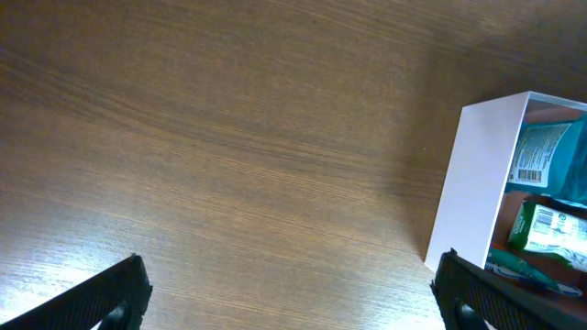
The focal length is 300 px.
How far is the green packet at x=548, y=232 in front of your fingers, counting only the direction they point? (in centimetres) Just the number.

18.6

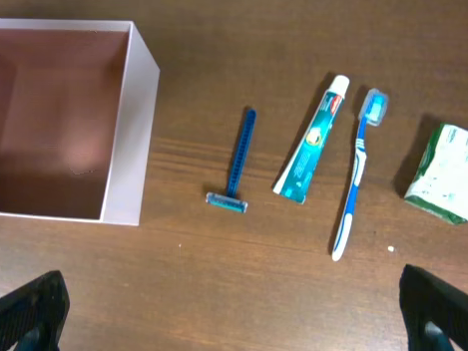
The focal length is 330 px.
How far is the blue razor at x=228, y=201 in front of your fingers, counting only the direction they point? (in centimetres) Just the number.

22.6

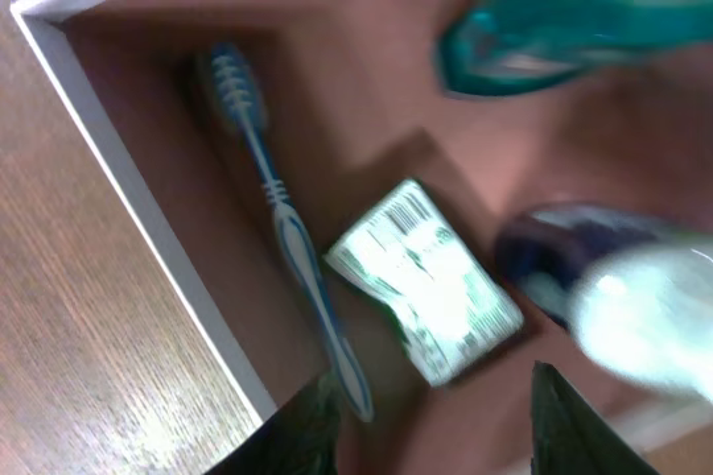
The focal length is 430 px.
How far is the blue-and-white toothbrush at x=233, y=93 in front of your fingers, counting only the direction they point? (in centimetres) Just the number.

12.0

